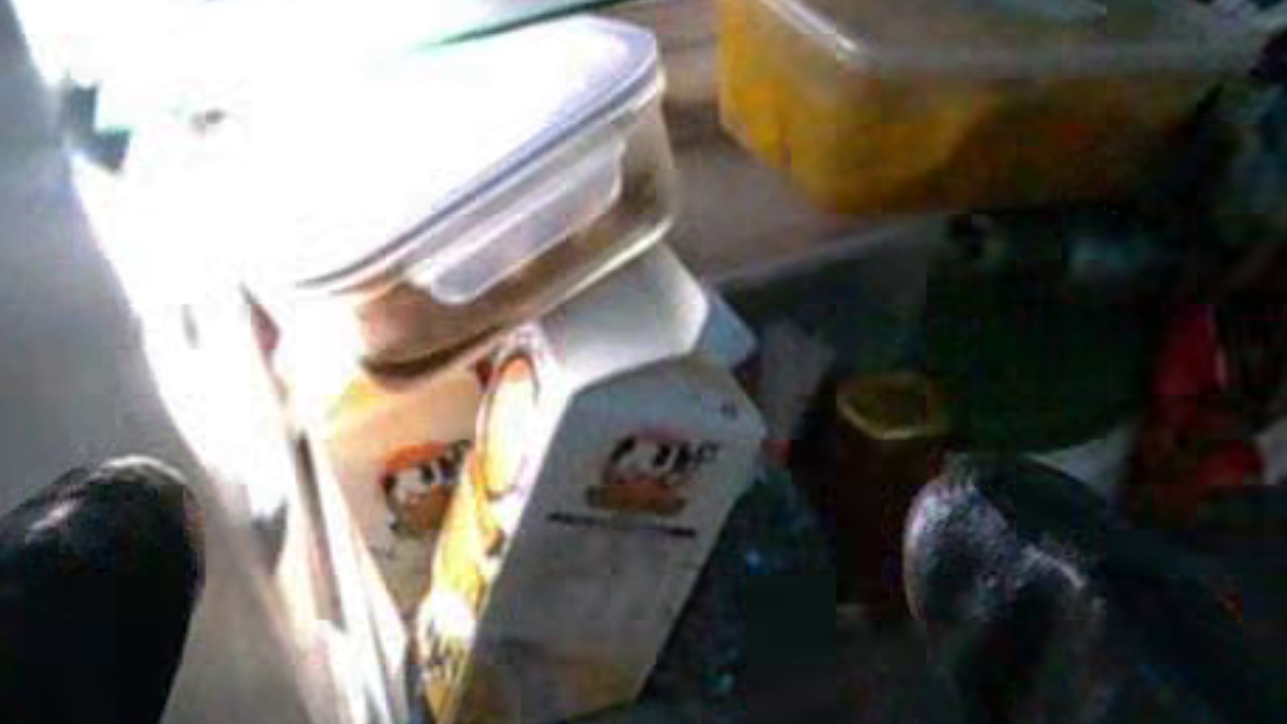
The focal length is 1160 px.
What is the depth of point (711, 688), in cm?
41.4
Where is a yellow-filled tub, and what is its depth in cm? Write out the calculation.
Location: (956, 60)
Edges: (717, 90), (1256, 49)
Apparent size = sqrt((1256 - 717)^2 + (90 - 49)^2) = 541 px
True size ≈ 17.6 cm
Depth = focal length * true size / apparent size = 1160 * 17.6 / 541 = 37.7 cm
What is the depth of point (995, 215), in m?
0.398
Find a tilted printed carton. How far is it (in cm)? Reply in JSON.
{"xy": [575, 508], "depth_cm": 36.2}
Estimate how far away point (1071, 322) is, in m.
0.412
